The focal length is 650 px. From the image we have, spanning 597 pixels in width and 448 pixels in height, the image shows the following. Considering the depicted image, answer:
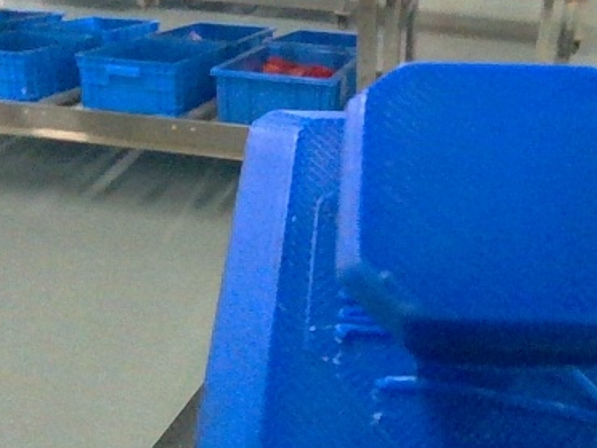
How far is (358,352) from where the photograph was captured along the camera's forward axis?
64mm

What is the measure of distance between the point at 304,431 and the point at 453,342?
0.054 ft

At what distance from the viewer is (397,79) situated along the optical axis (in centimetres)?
6.4

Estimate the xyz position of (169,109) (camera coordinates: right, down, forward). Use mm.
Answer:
(-374, -336, 1952)

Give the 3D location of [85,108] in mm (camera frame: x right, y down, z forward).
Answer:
(-621, -343, 1990)

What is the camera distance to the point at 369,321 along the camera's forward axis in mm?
65

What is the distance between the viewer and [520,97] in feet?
0.20

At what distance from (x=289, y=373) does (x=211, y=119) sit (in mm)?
1918

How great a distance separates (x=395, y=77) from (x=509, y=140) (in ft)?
0.04

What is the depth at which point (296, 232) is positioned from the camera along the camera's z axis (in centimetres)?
7.1

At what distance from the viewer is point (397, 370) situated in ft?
0.21

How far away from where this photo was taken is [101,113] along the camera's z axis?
1.96 metres

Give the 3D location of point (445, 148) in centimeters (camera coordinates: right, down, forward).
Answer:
(1.4, -0.7, 5.9)

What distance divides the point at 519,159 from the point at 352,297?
20 millimetres

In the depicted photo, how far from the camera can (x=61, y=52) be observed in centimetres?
208.7

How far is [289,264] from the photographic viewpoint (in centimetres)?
6.9
